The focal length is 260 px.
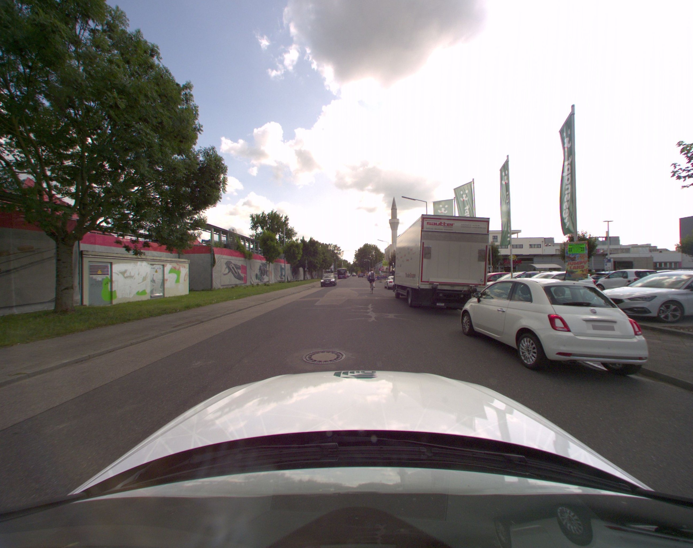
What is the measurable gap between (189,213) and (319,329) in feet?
28.6

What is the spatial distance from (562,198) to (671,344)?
5894mm

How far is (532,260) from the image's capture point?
56.1m

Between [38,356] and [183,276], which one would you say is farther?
[183,276]

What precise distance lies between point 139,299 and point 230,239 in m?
12.4

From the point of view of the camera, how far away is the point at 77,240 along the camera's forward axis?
31.7 ft

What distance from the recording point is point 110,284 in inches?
550

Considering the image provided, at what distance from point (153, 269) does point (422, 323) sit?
17.7 metres

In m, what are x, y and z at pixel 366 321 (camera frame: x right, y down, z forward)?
(0.49, 1.51, 8.13)

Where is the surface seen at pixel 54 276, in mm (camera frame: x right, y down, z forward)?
(-13017, 186, 11373)

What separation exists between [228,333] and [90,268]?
38.2ft

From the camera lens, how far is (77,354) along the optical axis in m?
5.53

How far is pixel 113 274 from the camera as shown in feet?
46.4

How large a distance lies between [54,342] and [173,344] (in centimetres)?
309

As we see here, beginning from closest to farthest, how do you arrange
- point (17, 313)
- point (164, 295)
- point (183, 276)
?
point (17, 313) → point (164, 295) → point (183, 276)

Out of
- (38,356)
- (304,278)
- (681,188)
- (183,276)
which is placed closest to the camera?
(38,356)

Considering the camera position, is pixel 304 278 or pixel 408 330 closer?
pixel 408 330

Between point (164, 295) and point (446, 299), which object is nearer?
point (446, 299)

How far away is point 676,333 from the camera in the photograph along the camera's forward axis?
238 inches

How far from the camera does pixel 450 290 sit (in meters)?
11.0

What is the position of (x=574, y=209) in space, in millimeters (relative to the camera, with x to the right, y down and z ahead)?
(7295, -2027, 8467)

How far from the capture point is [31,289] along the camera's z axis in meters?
10.5

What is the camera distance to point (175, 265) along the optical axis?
18896 mm
